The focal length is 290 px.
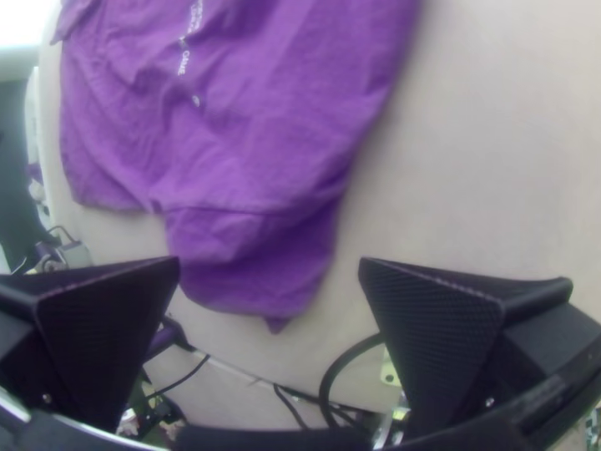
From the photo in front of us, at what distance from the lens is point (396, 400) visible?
8.74 inches

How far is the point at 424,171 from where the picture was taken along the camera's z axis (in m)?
0.156

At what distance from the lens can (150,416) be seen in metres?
0.529

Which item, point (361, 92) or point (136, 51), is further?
point (136, 51)

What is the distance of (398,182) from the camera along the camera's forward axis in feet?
0.545

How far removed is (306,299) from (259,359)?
13.8 centimetres

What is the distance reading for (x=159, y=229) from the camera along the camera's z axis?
307mm

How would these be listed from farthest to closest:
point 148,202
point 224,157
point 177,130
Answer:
point 148,202, point 177,130, point 224,157

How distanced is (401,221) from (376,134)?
0.183ft

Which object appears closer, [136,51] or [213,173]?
[213,173]

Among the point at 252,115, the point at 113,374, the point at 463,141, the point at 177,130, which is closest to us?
the point at 113,374

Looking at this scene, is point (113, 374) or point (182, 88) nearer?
point (113, 374)

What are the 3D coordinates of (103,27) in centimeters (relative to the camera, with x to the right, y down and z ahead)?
(-27.0, -26.7, 25.4)

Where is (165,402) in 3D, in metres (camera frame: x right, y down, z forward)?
(-0.308, 0.446, 0.544)

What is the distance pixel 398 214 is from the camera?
172mm

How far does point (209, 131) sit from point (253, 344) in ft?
0.719

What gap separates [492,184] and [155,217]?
325 mm

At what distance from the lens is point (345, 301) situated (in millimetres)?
213

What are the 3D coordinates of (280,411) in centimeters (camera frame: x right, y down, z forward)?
(-2.0, 24.3, 31.5)

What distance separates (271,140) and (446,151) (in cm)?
10.3

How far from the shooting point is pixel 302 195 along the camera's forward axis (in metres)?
0.156

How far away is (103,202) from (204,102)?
271 mm

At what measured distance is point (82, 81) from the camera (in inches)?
12.21
